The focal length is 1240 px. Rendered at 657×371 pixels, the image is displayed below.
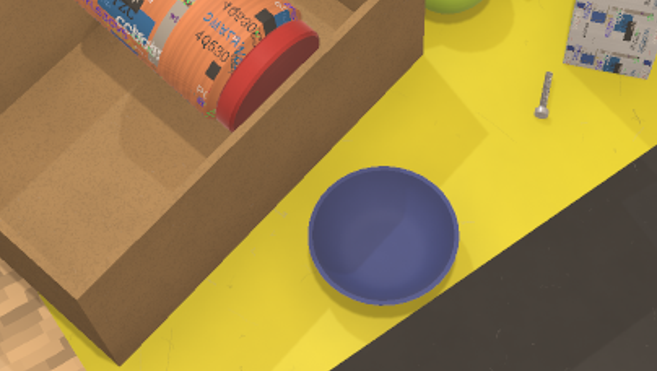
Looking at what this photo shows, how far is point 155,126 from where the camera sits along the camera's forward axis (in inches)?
33.53

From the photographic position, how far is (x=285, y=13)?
73.7cm

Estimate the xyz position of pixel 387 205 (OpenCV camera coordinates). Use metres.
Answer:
(0.039, 0.013, 0.813)

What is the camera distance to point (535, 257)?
181.7 centimetres

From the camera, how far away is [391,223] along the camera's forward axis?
0.810m

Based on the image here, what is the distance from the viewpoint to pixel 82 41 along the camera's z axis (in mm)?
885

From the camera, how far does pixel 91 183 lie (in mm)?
835

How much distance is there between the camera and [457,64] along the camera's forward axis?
86.5 centimetres

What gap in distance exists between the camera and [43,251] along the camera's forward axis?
81.4 centimetres

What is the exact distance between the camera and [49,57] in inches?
34.08
